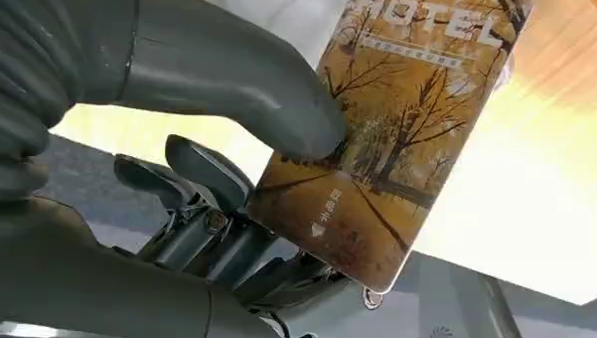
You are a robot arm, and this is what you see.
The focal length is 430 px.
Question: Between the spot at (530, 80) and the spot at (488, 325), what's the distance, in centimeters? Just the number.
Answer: 133.0

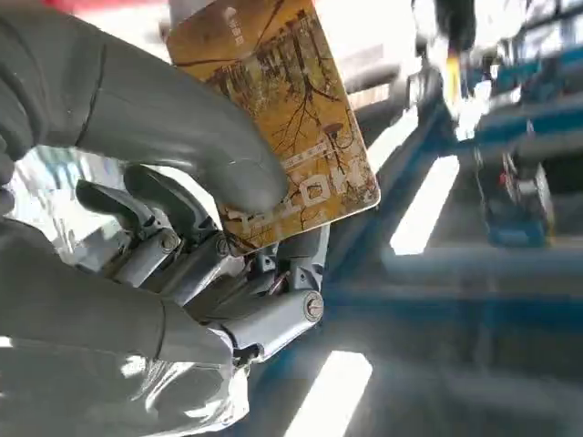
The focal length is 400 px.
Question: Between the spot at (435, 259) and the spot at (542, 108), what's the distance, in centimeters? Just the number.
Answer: 226.5

